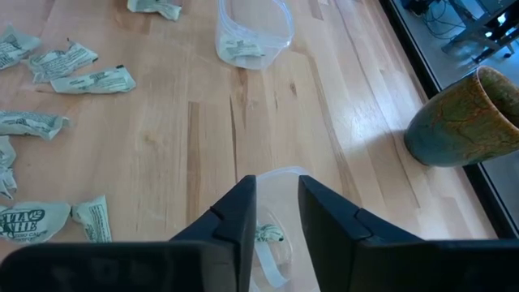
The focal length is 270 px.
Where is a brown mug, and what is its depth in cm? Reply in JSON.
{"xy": [466, 118], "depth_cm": 27.6}
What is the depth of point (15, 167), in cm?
17.8
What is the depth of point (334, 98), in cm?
34.9
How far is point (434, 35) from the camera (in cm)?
302.6
